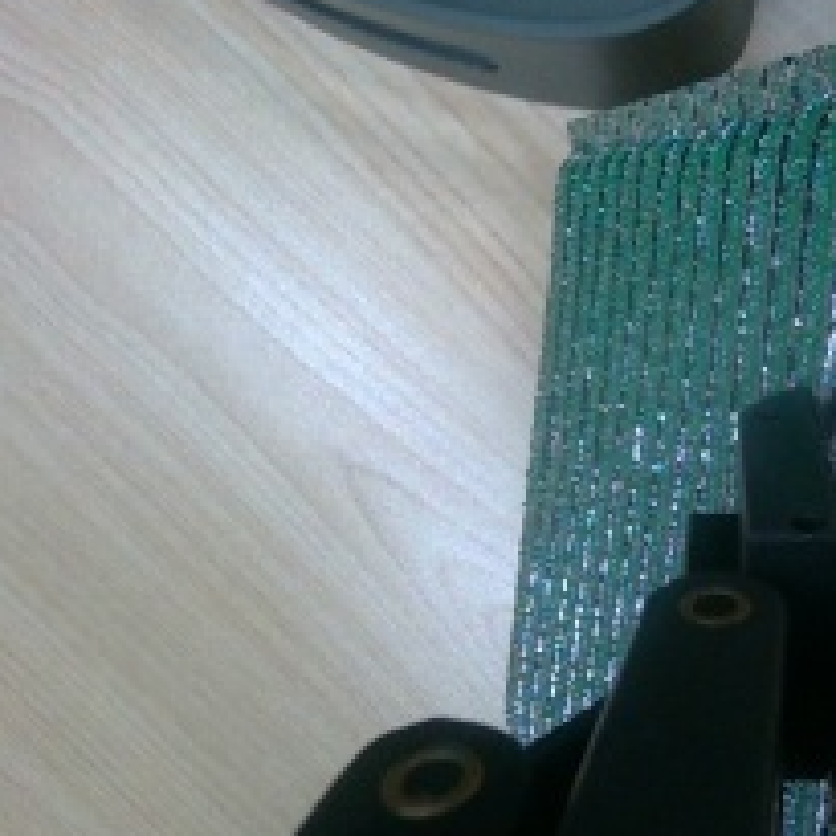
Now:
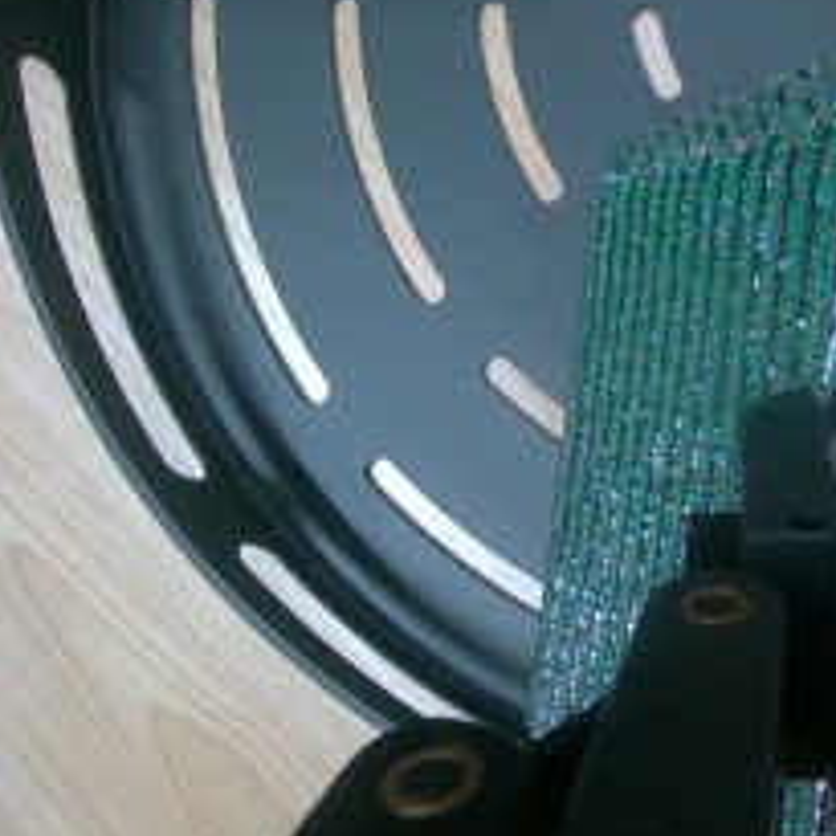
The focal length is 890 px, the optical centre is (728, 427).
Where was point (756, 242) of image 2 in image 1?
moved
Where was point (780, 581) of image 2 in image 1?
on the gripper
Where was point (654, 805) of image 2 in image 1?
on the gripper
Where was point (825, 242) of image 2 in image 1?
moved
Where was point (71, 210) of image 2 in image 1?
out of view
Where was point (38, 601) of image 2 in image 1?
out of view
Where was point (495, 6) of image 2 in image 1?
out of view
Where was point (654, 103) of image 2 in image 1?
out of view
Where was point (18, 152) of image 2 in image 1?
out of view
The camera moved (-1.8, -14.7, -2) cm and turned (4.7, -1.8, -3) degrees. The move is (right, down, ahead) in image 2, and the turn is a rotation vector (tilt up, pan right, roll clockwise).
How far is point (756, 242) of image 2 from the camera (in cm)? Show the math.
Match in image 1: it moved, so can't triangulate
Depth by eye ≈ 13.6 cm
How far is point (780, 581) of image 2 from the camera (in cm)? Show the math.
Match in image 1: it moves with the camera, so can't triangulate
Depth by eye ≈ 7.9 cm
